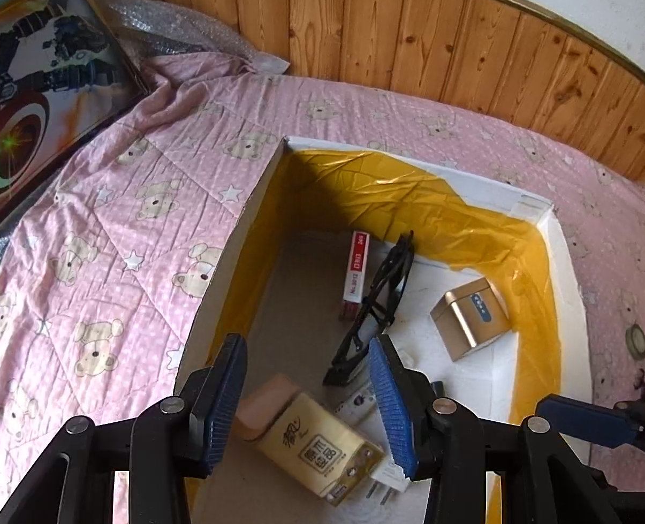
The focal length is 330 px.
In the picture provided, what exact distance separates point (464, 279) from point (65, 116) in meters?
0.573

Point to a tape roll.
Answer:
(635, 338)

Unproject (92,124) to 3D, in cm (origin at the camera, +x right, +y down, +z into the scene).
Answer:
(-34.5, -20.7, 37.9)

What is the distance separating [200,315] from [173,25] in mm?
515

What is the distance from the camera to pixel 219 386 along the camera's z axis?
85 millimetres

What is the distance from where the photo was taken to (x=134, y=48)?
40.9 centimetres

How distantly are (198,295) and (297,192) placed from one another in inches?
5.06

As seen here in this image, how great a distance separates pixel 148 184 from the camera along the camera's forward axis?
35.5 centimetres

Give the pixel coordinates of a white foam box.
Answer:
[566,271]

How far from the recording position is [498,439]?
68 millimetres

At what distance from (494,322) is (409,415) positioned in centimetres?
19.9

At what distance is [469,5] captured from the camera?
346mm

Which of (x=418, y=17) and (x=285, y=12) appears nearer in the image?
(x=418, y=17)

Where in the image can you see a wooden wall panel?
(416, 30)

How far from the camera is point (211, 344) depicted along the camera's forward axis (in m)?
0.175

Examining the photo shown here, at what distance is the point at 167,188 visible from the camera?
35.3 cm

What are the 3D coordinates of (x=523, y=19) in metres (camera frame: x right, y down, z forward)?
(0.314, -0.365, 0.330)

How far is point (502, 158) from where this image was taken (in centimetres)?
42.8

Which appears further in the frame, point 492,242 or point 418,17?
point 418,17

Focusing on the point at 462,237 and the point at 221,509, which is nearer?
the point at 221,509

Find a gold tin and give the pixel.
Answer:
[469,319]

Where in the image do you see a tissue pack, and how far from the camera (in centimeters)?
(317,450), 19.8 centimeters
